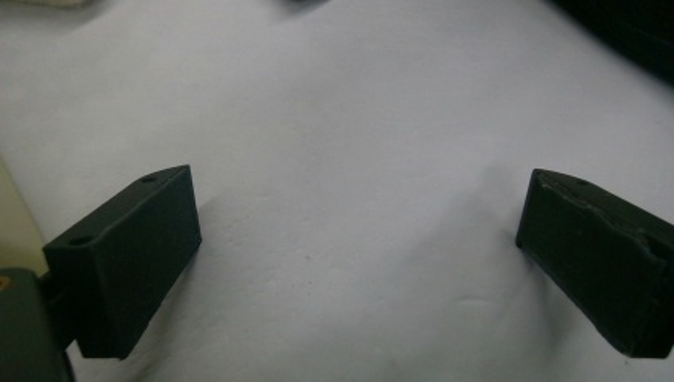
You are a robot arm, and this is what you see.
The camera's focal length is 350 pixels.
- the white mat @ (356, 120) z distance from camera (millimeters): 115
- nearer item, the spot at pixel (115, 268) vs the spot at pixel (248, 358): spot at pixel (115, 268)
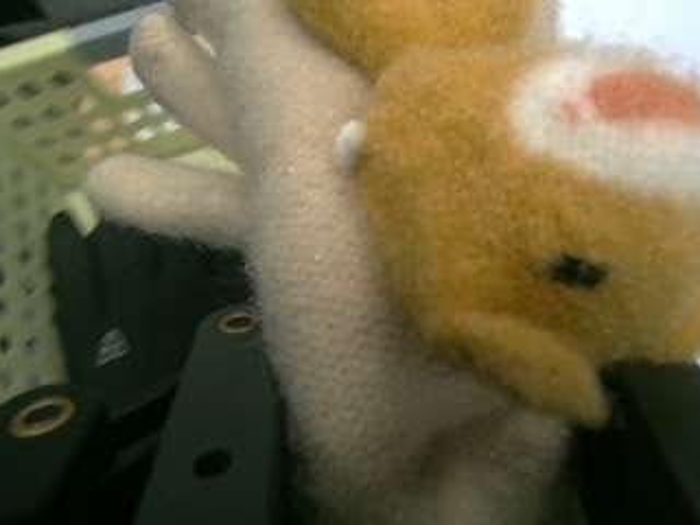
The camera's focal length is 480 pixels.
- the spot at pixel (473, 499) z distance from camera (millimeters): 68
- nearer item, the spot at pixel (506, 502) vs the spot at pixel (134, 202): spot at pixel (506, 502)
